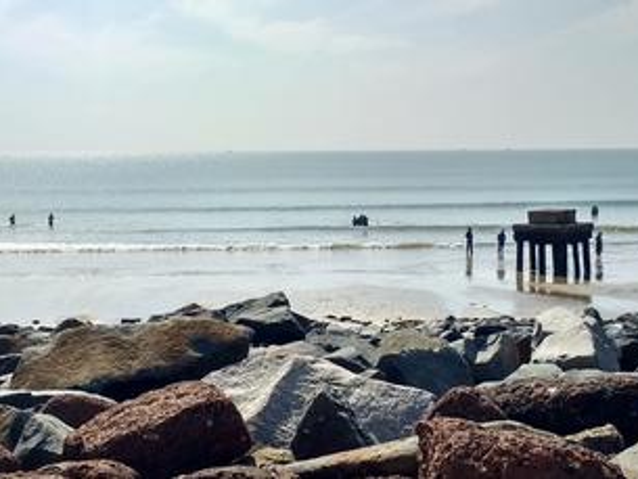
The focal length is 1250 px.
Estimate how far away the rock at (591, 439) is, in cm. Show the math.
Opposite edges: (567, 439), (616, 427)
Actual size ≈ 23.8 cm
Apparent size = √((616 - 567)² + (439 - 427)²) = 50 px
Distance from the camera = focal length × actual size / apparent size = 1250 × 23.8 / 50 = 595.0 cm
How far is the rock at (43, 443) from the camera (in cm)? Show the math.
Opposite edges: (52, 415), (28, 467)
Actual size ≈ 27.9 cm
Apparent size = √((52 - 28)² + (467 - 415)²) = 57 px
Distance from the camera = focal length × actual size / apparent size = 1250 × 27.9 / 57 = 611.8 cm
